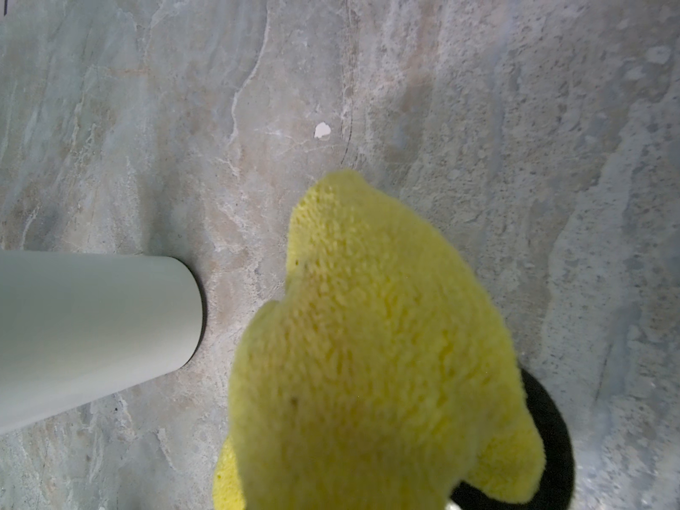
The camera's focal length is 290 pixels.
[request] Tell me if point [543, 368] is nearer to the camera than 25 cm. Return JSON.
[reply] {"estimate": true}
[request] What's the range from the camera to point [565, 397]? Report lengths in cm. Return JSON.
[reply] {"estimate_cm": 10.8}
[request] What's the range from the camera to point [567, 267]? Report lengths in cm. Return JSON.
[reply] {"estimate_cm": 10.9}
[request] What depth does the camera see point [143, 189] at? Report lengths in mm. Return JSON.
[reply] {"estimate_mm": 184}
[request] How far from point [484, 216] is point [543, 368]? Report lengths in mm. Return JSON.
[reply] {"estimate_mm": 56}
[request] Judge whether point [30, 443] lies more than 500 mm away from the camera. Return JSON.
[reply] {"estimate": false}
